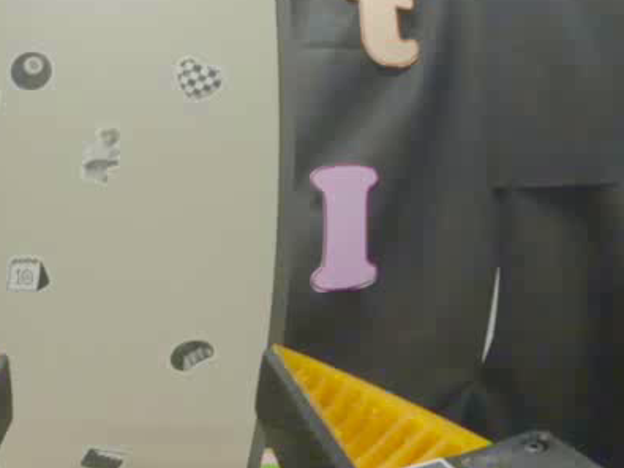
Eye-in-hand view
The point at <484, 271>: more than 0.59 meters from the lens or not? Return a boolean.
True
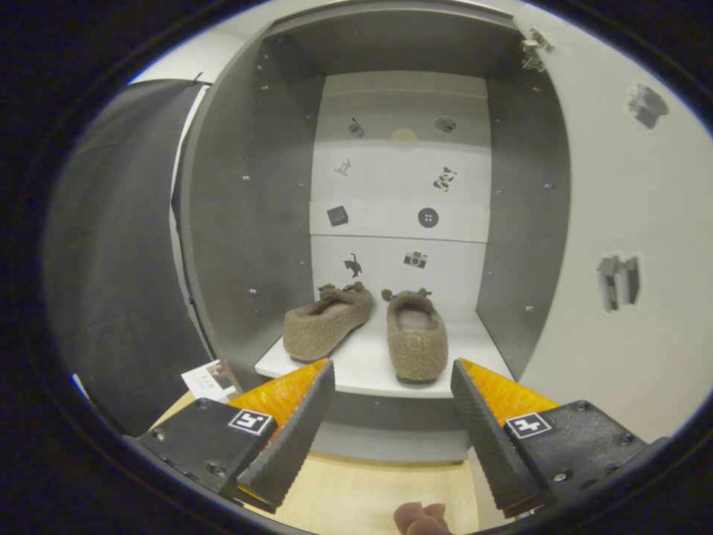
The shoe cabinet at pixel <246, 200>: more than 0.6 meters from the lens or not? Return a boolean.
False
